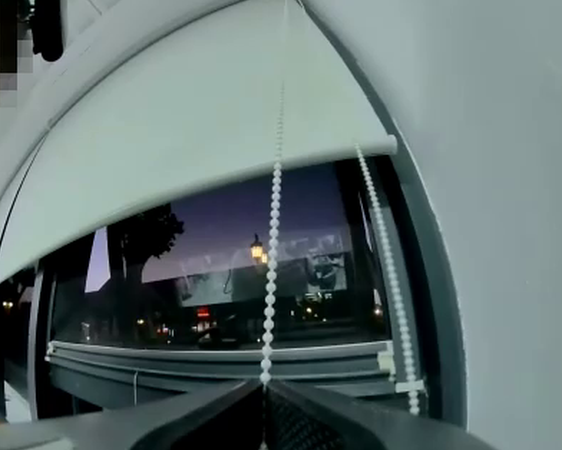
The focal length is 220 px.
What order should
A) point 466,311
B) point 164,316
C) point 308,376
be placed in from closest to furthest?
1. point 466,311
2. point 308,376
3. point 164,316

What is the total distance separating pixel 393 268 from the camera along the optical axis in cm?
24.4

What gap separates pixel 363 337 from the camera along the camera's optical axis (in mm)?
235

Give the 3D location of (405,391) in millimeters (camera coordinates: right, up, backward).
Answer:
(147, -180, -181)

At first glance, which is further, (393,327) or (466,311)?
(393,327)

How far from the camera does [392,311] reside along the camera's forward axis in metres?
0.222

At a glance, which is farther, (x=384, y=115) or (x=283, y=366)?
(x=384, y=115)

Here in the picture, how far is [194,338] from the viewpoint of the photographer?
0.928 ft

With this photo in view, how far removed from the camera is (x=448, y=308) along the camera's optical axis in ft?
0.611

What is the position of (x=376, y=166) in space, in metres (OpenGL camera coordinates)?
(0.138, 0.088, -0.312)

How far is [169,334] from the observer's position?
29.5 cm

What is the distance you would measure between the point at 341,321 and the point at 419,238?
13.7 centimetres

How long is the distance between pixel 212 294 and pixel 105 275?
0.992ft

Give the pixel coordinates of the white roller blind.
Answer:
(189,128)

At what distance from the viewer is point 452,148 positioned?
0.599ft

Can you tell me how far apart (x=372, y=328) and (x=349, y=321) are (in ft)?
0.100

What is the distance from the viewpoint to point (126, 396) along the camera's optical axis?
25.1 centimetres

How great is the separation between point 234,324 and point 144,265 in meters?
0.233

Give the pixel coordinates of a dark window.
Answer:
(218, 287)
